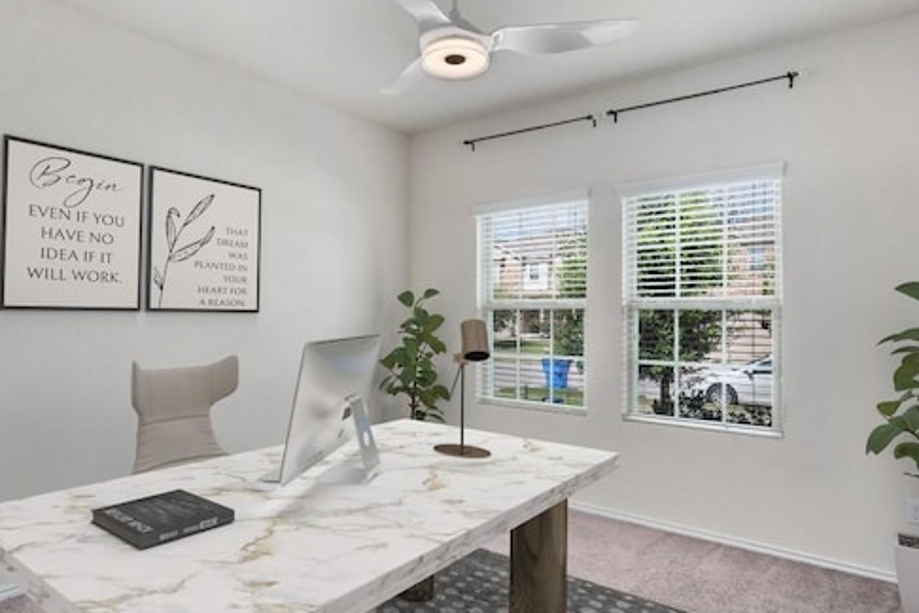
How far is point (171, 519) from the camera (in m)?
1.398
